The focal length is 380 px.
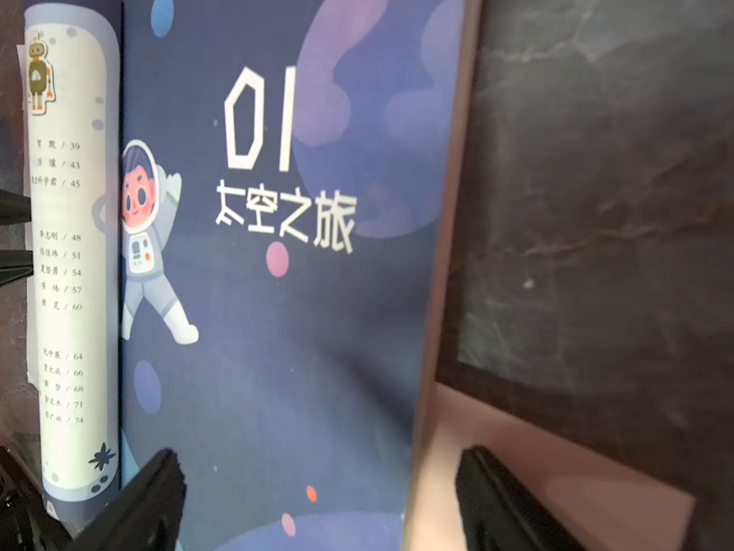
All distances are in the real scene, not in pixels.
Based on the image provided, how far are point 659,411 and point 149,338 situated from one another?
19.7 centimetres

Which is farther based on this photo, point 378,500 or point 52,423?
point 52,423

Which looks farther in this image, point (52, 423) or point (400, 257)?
point (52, 423)

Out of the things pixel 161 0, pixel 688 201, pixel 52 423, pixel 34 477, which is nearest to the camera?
pixel 688 201

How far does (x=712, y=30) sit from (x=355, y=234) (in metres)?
0.084

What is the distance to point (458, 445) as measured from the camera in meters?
0.112

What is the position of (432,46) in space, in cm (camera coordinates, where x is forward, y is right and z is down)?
(9.9, 1.6, -5.5)

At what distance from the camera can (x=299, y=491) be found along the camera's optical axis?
0.465 ft

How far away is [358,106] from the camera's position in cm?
11.1

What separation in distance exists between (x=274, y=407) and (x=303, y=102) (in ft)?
0.333

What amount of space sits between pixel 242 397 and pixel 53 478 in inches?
5.56

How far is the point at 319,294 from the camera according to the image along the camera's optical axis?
0.126m

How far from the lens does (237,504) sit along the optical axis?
163 millimetres

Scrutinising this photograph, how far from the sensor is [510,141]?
0.098 metres

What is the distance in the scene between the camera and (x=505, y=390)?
107 millimetres

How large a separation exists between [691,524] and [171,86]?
0.208 metres

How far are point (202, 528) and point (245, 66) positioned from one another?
0.191 metres

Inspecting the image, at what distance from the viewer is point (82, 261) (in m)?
0.176

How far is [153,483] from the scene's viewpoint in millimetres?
77

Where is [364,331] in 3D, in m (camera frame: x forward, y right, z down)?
(0.120, -0.002, 0.015)

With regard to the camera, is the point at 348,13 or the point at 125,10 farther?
the point at 125,10

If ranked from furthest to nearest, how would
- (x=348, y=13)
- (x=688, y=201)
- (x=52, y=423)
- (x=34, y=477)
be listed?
1. (x=34, y=477)
2. (x=52, y=423)
3. (x=348, y=13)
4. (x=688, y=201)

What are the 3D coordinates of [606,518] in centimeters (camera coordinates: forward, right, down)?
(9.8, 5.3, 5.1)
